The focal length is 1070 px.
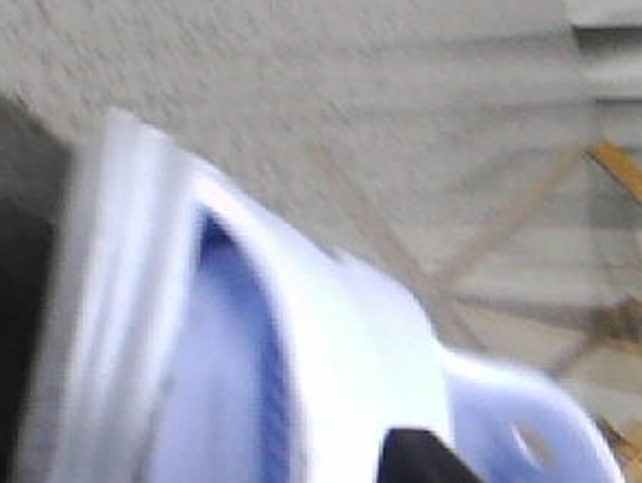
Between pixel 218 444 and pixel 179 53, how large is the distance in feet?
0.417

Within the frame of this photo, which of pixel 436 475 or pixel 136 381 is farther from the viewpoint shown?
pixel 136 381

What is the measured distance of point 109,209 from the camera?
13.5 cm

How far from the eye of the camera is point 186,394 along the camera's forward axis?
0.542 feet

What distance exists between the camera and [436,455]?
109mm

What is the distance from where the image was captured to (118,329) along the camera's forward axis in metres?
0.128

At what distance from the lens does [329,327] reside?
160 millimetres

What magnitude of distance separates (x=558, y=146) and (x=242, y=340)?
66.3cm

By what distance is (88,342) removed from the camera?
0.128 meters

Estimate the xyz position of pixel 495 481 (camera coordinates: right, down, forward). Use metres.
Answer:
(0.026, 0.036, 0.169)

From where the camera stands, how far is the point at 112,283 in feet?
0.430

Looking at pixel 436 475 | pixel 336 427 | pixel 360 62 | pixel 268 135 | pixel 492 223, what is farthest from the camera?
pixel 492 223

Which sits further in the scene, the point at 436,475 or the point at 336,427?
the point at 336,427

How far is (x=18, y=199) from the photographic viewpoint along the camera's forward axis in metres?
0.204

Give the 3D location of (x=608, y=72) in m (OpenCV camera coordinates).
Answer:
(0.244, -0.145, 0.953)

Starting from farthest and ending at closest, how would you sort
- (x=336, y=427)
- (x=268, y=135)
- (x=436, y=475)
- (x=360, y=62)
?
(x=360, y=62) > (x=268, y=135) > (x=336, y=427) > (x=436, y=475)

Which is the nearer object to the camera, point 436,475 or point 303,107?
point 436,475

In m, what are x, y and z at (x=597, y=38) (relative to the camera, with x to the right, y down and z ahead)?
(0.230, -0.172, 0.931)

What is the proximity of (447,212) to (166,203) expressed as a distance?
0.381 m

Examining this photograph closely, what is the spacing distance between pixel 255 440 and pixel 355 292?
2.8 cm

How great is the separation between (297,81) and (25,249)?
0.149 meters

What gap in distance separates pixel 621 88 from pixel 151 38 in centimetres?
79.3

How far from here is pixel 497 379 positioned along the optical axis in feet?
0.575
